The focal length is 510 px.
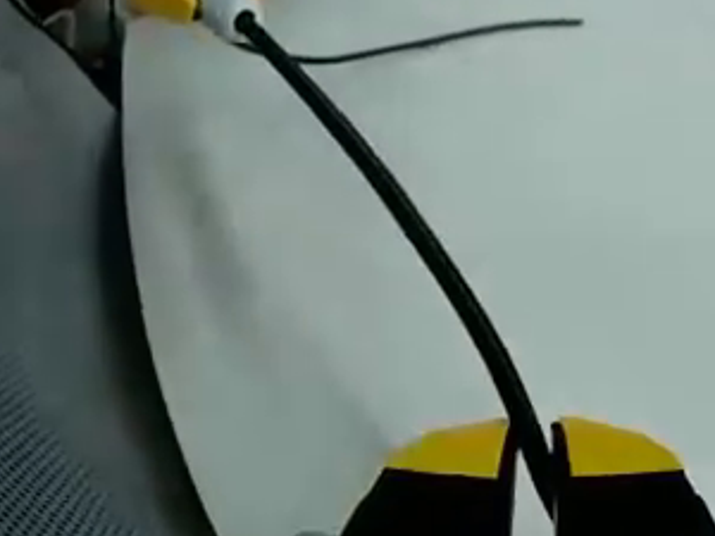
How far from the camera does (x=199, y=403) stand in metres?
0.220

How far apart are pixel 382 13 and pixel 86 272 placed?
15.31 inches

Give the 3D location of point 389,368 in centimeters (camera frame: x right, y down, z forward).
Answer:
(1.2, 4.3, 21.8)

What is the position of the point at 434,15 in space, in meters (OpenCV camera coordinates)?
(0.069, -0.255, 0.463)

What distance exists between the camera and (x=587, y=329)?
21.0 centimetres

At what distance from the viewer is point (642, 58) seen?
361 millimetres

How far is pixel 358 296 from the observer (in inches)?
9.70

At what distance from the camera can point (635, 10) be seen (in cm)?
43.5

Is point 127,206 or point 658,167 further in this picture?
point 127,206

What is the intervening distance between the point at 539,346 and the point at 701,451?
8.5 cm

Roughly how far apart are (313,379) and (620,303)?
145 mm

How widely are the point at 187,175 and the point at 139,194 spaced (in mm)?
38

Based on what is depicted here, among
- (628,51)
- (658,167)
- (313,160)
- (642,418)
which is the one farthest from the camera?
(628,51)

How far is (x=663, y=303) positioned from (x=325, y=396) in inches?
6.35

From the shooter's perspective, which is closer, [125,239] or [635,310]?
[635,310]

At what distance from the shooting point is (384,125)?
1.113ft

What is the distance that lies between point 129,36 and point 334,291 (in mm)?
525

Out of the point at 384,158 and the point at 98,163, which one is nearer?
the point at 384,158

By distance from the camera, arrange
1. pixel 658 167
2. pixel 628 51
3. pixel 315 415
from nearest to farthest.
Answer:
pixel 315 415 < pixel 658 167 < pixel 628 51

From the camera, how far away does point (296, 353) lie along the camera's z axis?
231 mm

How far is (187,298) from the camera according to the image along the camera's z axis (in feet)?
0.862

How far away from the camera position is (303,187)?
12.15 inches

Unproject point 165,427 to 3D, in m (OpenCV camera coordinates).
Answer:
(-0.101, 0.082, 0.235)
